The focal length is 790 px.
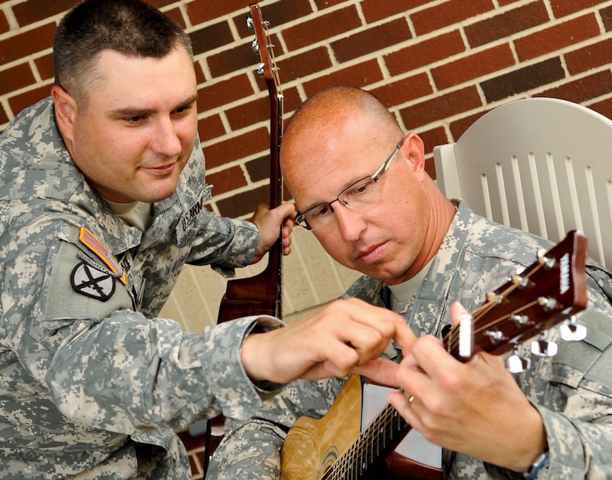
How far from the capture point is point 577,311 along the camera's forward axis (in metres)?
0.86

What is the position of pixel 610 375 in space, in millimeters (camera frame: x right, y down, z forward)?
(484, 215, 1252)

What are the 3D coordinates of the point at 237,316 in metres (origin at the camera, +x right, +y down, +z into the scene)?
(-0.19, 0.21, 2.19)

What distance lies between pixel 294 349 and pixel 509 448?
0.31 meters

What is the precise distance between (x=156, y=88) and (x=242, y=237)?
2.51 ft

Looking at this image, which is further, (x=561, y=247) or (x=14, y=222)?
(x=14, y=222)

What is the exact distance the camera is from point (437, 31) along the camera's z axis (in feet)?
8.57

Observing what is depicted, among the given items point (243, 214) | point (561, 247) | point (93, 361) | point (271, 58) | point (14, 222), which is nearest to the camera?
point (561, 247)

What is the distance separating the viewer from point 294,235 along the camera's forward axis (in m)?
2.82

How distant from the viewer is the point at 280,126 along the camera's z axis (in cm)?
222

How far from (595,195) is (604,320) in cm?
38

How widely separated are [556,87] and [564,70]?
0.06 metres

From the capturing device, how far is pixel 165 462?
2.01 meters

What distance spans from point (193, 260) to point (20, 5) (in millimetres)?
1130

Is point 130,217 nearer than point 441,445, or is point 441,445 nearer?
point 441,445

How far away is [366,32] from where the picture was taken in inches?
104

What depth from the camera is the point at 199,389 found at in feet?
3.92

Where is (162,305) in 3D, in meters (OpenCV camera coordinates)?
(-0.41, 0.19, 2.23)

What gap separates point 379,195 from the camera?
1624 millimetres

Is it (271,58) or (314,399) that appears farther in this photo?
(271,58)

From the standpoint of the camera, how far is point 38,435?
1810mm

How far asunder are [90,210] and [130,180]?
106mm

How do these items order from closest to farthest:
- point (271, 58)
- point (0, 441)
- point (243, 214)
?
point (0, 441) < point (271, 58) < point (243, 214)
